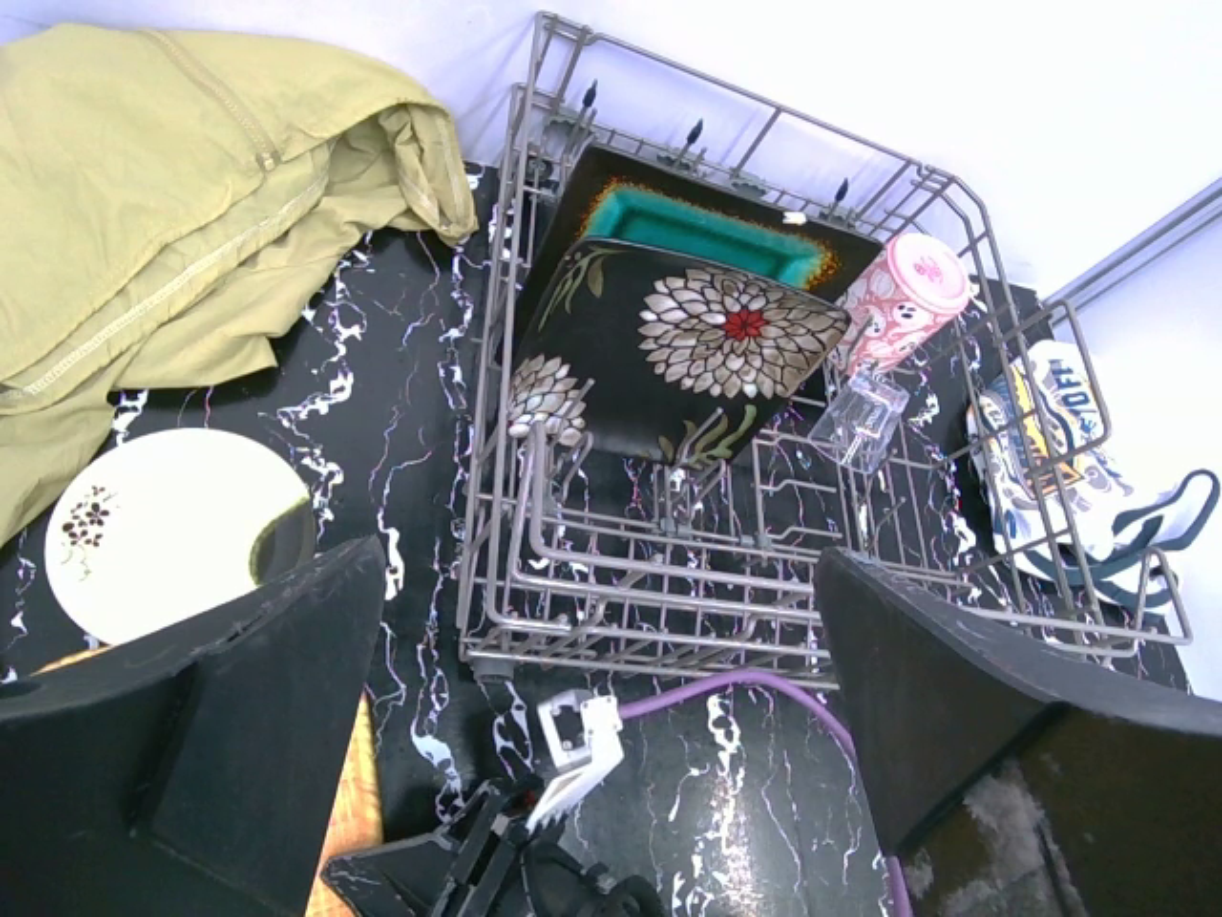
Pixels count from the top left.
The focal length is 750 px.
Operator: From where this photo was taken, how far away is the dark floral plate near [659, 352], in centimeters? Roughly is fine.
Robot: ~51 centimeters
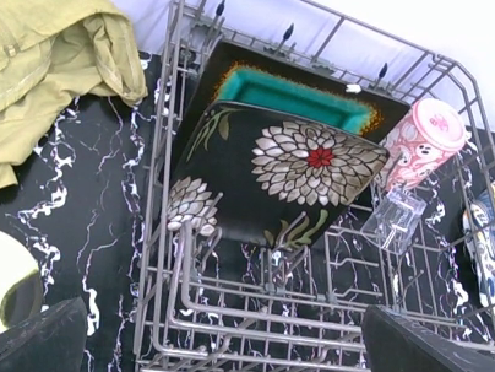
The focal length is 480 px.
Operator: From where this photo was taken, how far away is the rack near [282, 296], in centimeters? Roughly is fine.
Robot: ~61 centimeters
